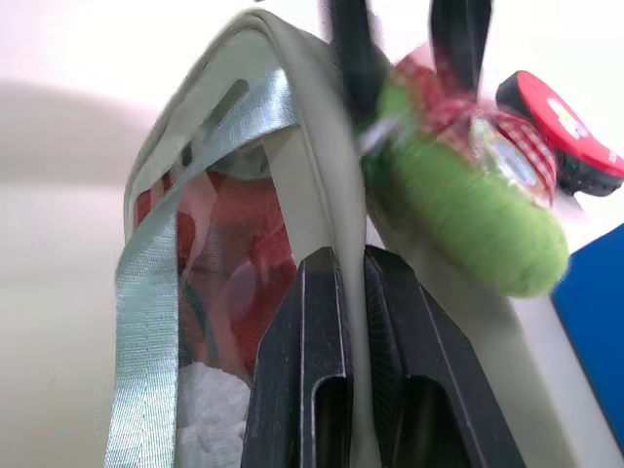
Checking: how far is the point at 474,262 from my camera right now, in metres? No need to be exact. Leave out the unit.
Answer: 0.08
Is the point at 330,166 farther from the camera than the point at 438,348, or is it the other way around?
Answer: point at 330,166
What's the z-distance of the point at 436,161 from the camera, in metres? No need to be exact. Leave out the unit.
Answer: 0.09
